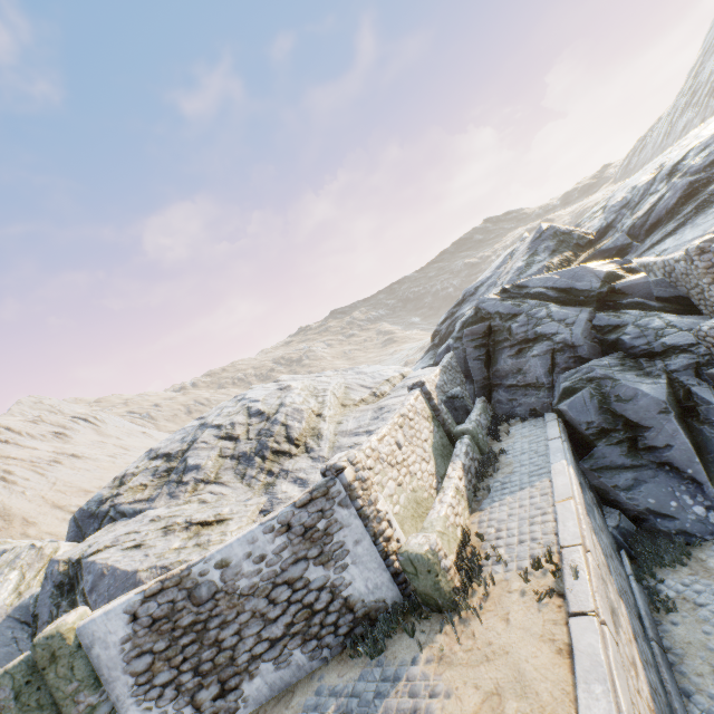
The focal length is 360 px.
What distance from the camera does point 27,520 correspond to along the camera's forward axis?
1158 inches

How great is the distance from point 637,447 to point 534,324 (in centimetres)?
500

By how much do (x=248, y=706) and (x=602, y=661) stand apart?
6289mm

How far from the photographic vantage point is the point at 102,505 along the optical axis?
564 inches

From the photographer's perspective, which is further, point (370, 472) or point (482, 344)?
point (482, 344)

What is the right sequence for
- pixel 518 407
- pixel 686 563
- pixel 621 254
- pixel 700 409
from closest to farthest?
1. pixel 686 563
2. pixel 700 409
3. pixel 518 407
4. pixel 621 254

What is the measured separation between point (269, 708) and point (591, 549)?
21.6 ft

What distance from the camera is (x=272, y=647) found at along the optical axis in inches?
270

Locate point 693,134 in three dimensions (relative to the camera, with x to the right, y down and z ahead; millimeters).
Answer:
(18682, -12362, 19828)

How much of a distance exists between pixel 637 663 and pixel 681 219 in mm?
17858

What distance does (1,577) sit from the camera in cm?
1045

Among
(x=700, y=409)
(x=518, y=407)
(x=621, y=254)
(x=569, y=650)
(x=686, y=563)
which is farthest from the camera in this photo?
(x=621, y=254)

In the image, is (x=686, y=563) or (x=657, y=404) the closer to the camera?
(x=686, y=563)

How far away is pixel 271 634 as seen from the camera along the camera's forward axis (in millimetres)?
6887

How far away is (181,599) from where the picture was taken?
6789 mm

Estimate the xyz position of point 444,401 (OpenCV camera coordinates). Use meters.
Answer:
(3.38, 1.70, 13.77)

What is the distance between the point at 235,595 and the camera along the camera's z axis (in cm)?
688

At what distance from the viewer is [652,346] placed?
416 inches

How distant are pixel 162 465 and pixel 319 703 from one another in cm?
1310

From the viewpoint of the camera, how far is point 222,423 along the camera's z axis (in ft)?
56.5

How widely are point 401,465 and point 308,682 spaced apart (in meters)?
4.62

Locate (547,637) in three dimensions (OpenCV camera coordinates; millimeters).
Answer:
(2749, 4056, 5160)
